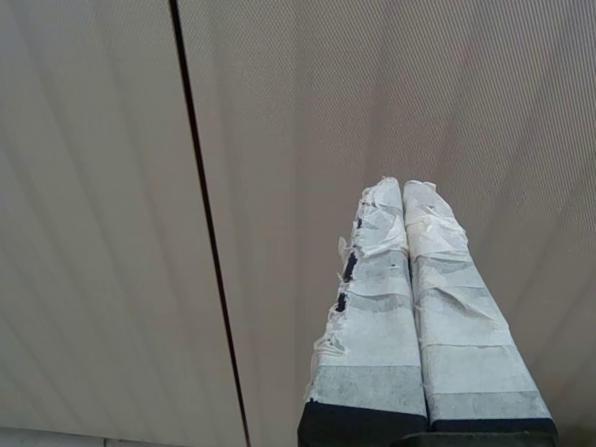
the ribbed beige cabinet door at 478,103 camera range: 25.2 centimetres.
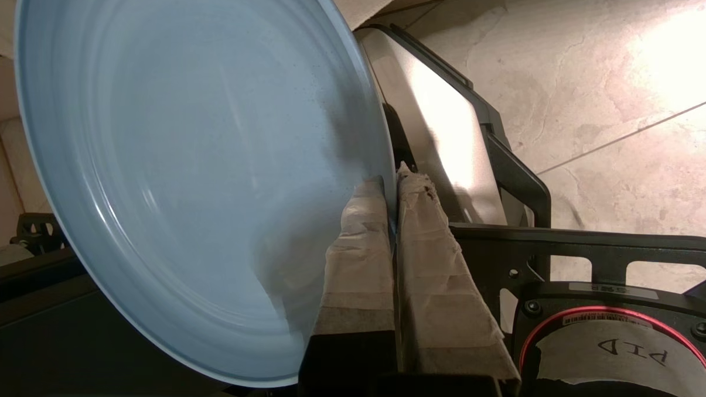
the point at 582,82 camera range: 55.1 centimetres.
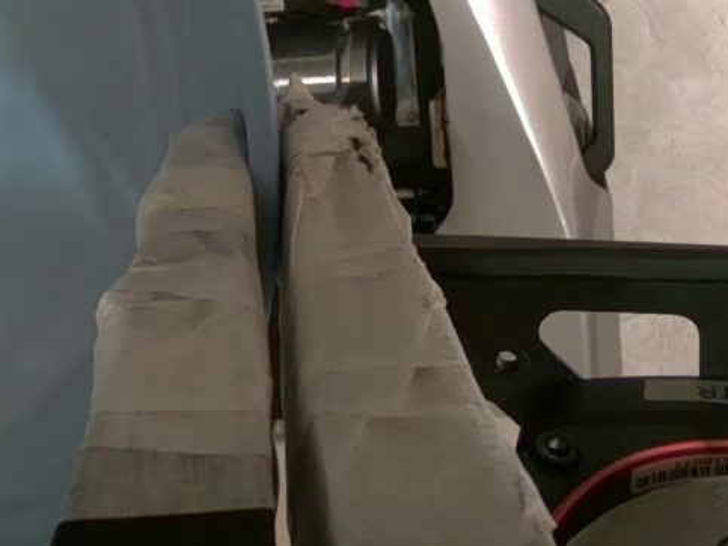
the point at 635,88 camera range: 105.6 centimetres.
